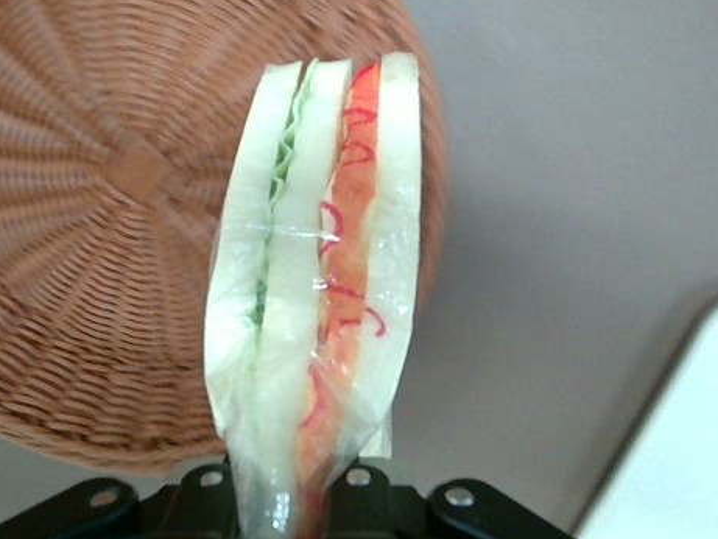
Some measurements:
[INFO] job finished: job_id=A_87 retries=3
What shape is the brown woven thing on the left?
It looks round, with a woven pattern spreading out from its centre.

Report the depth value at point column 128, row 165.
30.4 cm

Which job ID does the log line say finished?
A_87

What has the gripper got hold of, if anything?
A wrapped sandwich

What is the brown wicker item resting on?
A plain grey surface

